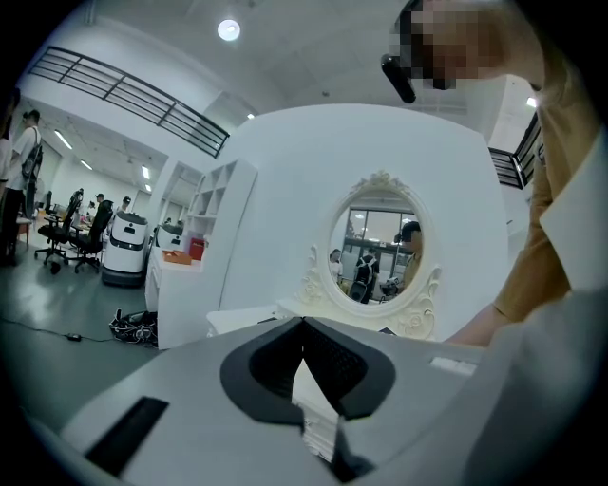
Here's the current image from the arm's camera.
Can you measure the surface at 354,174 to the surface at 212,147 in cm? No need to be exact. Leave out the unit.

382

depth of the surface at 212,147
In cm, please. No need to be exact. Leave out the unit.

282

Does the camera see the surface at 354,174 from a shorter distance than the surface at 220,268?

Yes

